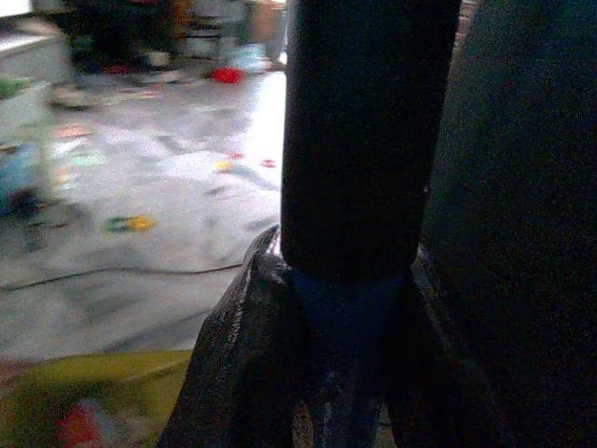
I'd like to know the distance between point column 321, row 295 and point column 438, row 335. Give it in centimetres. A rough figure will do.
2 centimetres.
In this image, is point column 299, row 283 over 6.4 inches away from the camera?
No.
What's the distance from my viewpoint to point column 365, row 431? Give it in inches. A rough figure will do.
3 inches.
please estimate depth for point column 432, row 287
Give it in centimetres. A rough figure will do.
7 centimetres.
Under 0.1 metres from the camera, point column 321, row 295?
Yes.
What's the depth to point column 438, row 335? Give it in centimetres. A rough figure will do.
6 centimetres.
